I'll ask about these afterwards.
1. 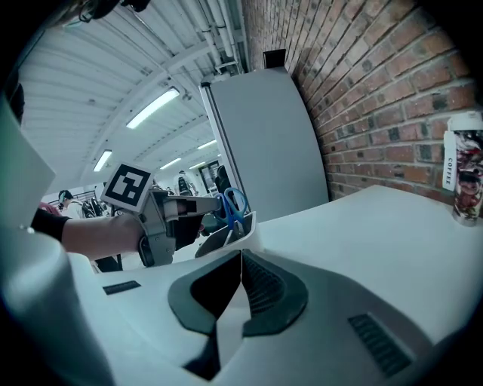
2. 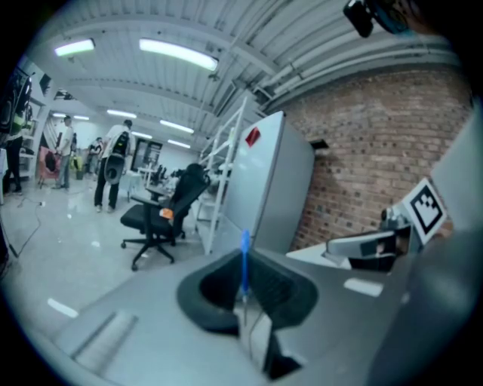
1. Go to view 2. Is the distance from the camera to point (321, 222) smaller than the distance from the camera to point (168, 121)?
Yes
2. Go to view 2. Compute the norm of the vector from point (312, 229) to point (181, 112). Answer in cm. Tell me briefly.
Around 439.2 cm, point to point.
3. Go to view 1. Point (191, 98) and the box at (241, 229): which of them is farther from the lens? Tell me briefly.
Point (191, 98), by depth.
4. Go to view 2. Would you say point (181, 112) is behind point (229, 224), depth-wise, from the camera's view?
Yes
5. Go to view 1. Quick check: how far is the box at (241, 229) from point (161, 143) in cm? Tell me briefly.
Just about 425.6 cm.
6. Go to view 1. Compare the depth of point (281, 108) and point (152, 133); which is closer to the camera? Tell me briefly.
Point (281, 108) is closest.
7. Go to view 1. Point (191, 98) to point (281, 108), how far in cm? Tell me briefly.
I'd say 258.2 cm.
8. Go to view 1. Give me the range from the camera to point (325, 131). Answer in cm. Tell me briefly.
Maybe 51.4 cm.
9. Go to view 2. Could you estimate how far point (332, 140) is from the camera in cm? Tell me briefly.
Approximately 84.5 cm.
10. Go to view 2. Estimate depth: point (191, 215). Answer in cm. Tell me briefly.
Point (191, 215) sits about 261.5 cm away.
